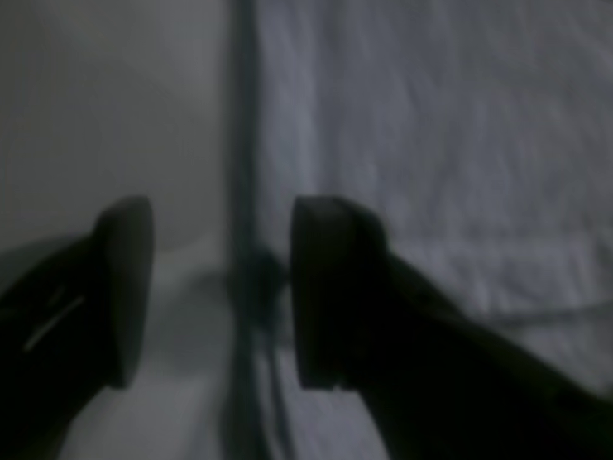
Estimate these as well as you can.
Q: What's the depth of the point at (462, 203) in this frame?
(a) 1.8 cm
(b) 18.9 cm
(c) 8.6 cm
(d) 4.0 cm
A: b
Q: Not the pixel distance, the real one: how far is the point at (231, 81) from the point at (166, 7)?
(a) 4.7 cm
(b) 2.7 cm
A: b
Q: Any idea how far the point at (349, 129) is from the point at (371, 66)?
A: 2.3 cm
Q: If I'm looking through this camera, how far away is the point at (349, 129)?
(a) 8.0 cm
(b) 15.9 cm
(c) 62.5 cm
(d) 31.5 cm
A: b
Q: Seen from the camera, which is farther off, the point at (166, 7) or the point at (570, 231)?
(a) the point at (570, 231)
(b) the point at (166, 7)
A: a
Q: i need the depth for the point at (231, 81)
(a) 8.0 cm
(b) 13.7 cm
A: b
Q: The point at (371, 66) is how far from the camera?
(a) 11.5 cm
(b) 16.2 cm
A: b
